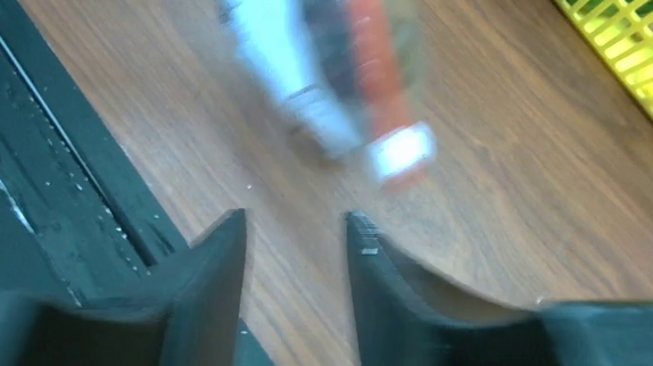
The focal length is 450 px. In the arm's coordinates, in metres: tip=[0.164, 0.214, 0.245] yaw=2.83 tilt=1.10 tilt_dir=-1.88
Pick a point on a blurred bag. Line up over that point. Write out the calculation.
Blurred bag: at (306, 21)
Going straight down, the gripper lands at: (298, 245)
Error right in the image: about 0.005 m
Error up in the image: about 0.091 m
Image right, in the arm's axes = (cos(yaw), sin(yaw)) = (cos(2.83), sin(2.83)) = (-0.952, 0.307)
Image up, in the arm's axes = (-sin(yaw), cos(yaw)) = (-0.307, -0.952)
Move = error right * image right + error up * image up = 0.005 * (-0.952, 0.307) + 0.091 * (-0.307, -0.952) = (-0.033, -0.085) m
Target = tip + move = (0.164, 0.214) + (-0.033, -0.085) = (0.131, 0.129) m
Length of the move = sqrt((-0.033)^2 + (-0.085)^2) = 0.091 m
Lined up before moving (within 0.02 m)? 0.091 >= 0.02, so no
